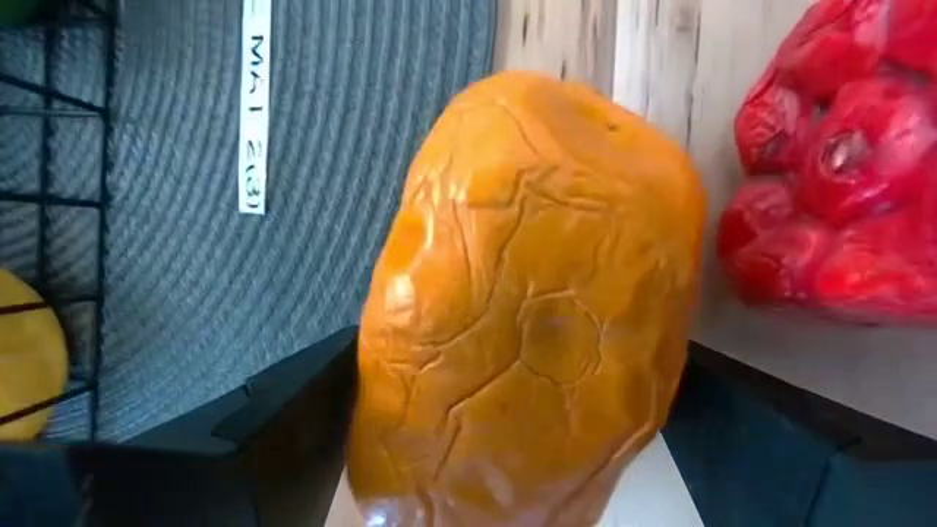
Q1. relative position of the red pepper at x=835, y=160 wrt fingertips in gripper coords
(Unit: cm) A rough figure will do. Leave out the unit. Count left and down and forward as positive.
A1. [-4, -5, -3]

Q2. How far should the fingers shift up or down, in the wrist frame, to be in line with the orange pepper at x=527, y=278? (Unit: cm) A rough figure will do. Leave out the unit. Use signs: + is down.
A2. -3

